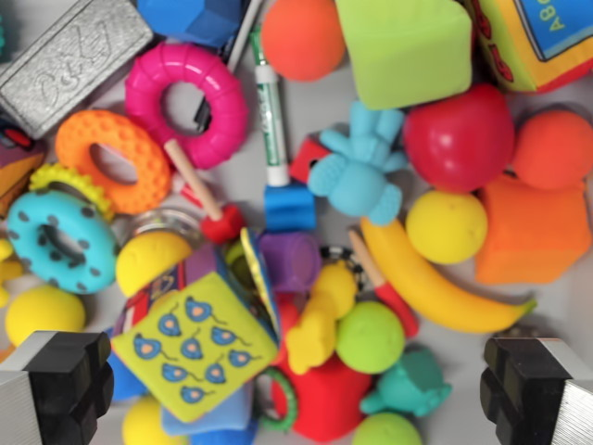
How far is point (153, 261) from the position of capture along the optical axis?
0.365 metres

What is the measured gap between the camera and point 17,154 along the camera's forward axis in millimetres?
351

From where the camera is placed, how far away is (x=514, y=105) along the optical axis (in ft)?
1.252

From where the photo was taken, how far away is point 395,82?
31.1 centimetres

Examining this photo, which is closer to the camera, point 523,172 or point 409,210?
point 523,172

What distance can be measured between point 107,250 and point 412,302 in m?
0.255

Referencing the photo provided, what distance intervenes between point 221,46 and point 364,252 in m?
0.202

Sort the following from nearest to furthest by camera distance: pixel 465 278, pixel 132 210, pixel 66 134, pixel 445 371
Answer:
1. pixel 66 134
2. pixel 132 210
3. pixel 465 278
4. pixel 445 371

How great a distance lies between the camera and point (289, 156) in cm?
39.4

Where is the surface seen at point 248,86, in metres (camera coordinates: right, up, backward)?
(-0.044, 0.110, -0.376)

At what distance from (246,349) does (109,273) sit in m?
0.151

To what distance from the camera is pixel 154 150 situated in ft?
1.157

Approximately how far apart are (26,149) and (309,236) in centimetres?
22.9

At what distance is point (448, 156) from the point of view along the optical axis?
0.331 m

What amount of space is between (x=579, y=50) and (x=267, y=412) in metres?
0.403

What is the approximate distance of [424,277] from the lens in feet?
1.287

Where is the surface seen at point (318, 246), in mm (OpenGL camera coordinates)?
(13, -20, -420)

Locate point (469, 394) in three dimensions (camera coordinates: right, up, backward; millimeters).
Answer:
(164, -170, -470)

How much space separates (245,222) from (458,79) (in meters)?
0.208

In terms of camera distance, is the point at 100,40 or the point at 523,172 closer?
the point at 100,40

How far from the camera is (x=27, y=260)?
0.396 metres

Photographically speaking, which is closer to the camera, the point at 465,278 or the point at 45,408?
the point at 45,408

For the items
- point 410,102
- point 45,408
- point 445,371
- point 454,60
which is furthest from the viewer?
point 445,371
